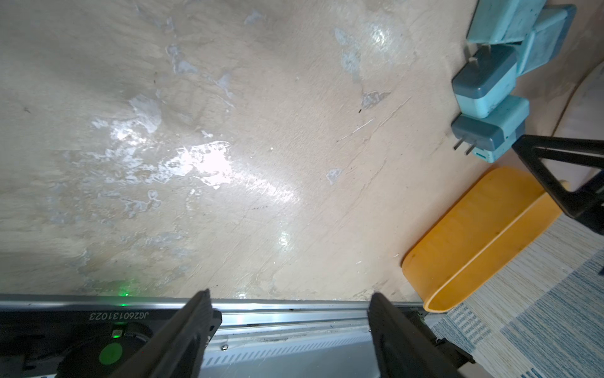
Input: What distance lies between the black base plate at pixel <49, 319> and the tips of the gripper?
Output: 209 millimeters
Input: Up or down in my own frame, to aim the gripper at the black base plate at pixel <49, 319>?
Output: down
